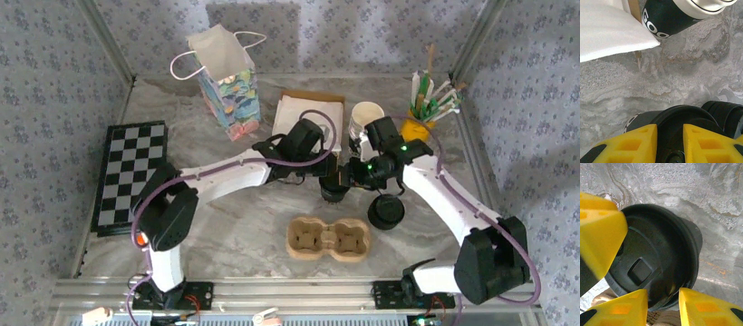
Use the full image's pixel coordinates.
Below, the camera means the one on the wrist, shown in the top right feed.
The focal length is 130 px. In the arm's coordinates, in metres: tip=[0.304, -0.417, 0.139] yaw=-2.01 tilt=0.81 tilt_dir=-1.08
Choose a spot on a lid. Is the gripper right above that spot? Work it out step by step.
Lid: at (693, 116)
Where the gripper would land: (669, 131)
Gap right in the image ≈ 0.025 m
Gap up in the image ≈ 0.008 m
Image right, in the arm's axes = (cos(yaw), sin(yaw)) = (cos(-2.01), sin(-2.01)) = (-0.425, -0.905)
Image up, in the arm's axes = (-sin(yaw), cos(yaw)) = (0.905, -0.425)
Move = gap right × image right + gap up × image up = 0.025 × (-0.425, -0.905) + 0.008 × (0.905, -0.425) = (-0.003, -0.026) m
Target = tip + move = (0.304, -0.417) + (-0.003, -0.026) = (0.301, -0.443) m
Length of the move = √((-0.003)² + (-0.026)²) = 0.026 m
Lined up (within 0.02 m)? 0.026 ≥ 0.02, so no
